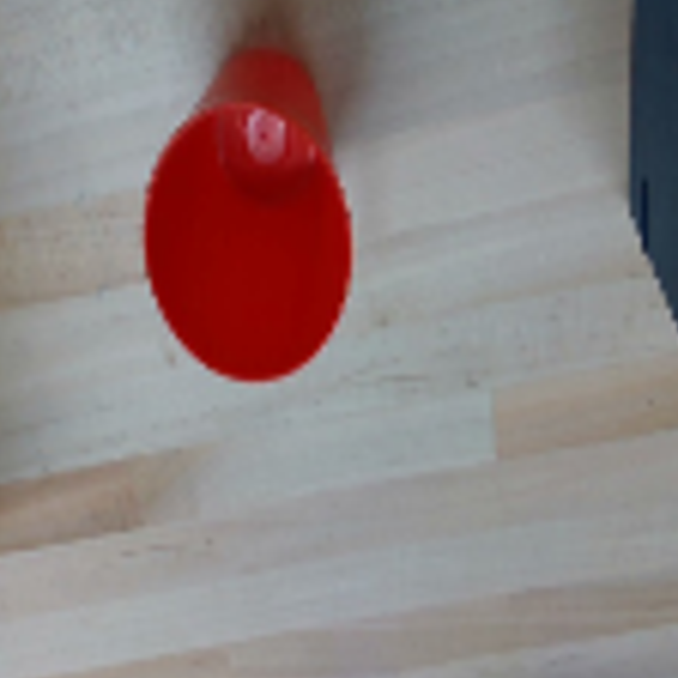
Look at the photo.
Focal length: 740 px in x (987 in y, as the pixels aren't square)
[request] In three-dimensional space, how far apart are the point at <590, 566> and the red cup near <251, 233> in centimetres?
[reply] About 22.7 centimeters.
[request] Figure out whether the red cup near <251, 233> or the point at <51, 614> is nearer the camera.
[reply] The red cup near <251, 233>.
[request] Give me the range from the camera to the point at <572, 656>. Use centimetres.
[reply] About 41.9 centimeters.
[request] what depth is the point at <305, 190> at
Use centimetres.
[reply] About 31.2 centimeters.
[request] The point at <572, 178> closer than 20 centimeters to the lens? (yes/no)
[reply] No.
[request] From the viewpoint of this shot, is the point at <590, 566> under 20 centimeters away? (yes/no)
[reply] No.
